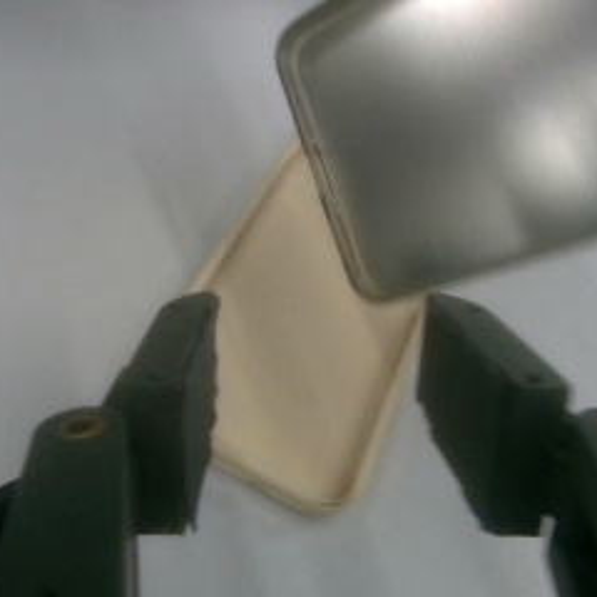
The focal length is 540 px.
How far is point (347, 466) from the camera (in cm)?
18.2
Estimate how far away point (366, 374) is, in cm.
19.9
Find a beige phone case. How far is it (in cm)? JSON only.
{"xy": [312, 344], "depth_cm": 20.0}
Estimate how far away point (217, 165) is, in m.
0.230
